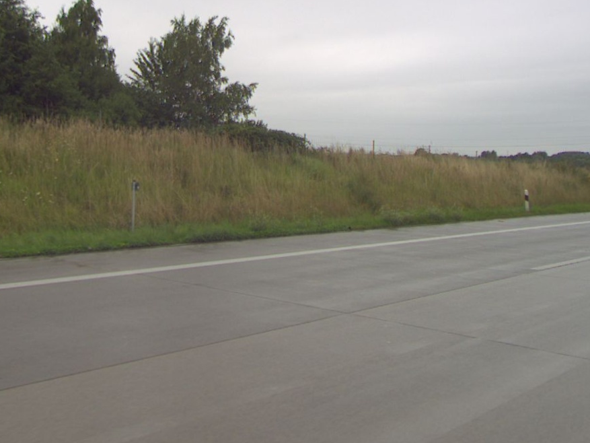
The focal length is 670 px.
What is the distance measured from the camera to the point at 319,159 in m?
29.3

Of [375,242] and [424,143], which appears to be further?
[424,143]

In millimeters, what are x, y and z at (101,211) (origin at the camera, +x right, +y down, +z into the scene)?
(-5217, -219, 17641)

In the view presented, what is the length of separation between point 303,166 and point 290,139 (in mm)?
2480

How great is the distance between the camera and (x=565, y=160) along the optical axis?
52804 millimetres

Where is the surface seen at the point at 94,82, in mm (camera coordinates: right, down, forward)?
(-13291, -8906, 42811)

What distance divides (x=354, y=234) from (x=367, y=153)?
57.2 ft

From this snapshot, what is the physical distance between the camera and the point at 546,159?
50547 mm

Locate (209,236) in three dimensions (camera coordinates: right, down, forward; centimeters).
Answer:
(-196, 35, 1542)

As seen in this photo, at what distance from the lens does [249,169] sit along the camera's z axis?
83.3ft

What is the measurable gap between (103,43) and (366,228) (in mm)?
37752

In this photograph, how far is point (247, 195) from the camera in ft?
76.2

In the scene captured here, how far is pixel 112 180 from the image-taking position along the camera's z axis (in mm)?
19761

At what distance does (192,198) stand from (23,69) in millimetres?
22067

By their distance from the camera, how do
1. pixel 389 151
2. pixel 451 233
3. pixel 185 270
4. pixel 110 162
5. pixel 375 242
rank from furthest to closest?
pixel 389 151, pixel 110 162, pixel 451 233, pixel 375 242, pixel 185 270

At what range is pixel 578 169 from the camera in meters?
53.2

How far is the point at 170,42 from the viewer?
150ft

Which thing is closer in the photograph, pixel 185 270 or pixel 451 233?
pixel 185 270

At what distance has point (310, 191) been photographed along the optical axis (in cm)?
2557

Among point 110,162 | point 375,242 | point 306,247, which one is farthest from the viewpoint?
point 110,162

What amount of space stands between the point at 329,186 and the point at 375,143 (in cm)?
857

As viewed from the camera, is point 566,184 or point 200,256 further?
point 566,184

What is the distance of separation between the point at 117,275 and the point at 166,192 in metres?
10.7
